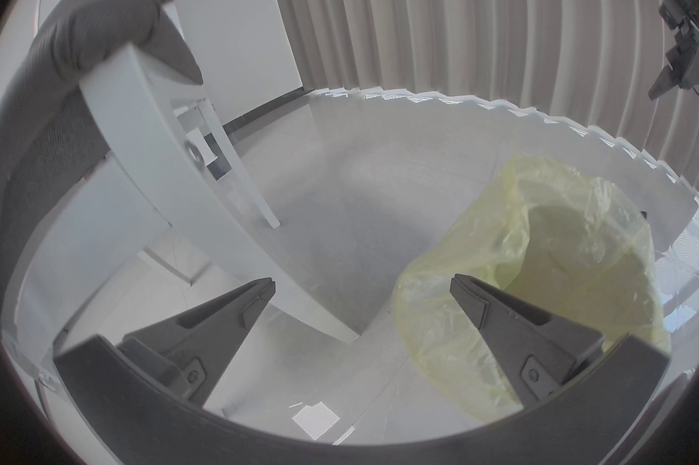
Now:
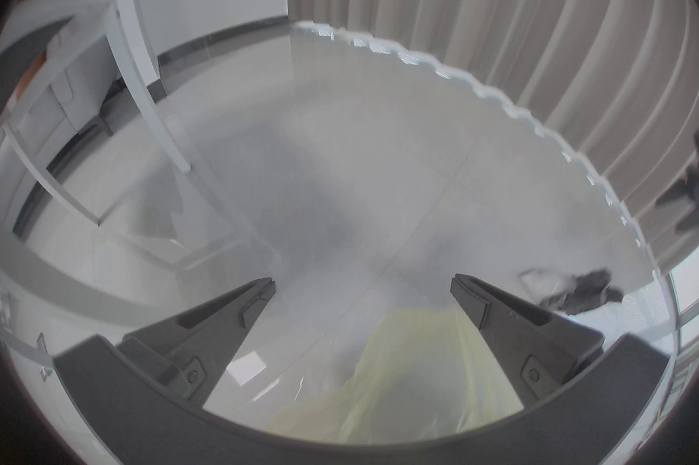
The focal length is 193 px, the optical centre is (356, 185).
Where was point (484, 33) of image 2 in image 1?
[472, 56]
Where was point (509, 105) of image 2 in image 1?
[515, 108]
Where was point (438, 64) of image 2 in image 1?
[443, 96]
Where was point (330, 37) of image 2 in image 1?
[344, 96]
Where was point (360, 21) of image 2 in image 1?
[369, 77]
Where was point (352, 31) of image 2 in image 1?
[364, 89]
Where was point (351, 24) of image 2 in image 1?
[362, 82]
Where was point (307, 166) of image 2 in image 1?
[378, 203]
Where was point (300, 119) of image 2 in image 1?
[357, 170]
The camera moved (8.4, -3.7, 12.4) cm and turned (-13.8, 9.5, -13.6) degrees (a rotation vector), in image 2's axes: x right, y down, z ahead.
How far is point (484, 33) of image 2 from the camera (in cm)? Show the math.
In image 1: (472, 56)
Lens distortion: too large to triangulate
Depth by eye ≈ 68.0 cm
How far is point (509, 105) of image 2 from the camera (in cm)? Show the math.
In image 1: (515, 108)
Lens distortion: too large to triangulate
Depth by eye ≈ 75.9 cm
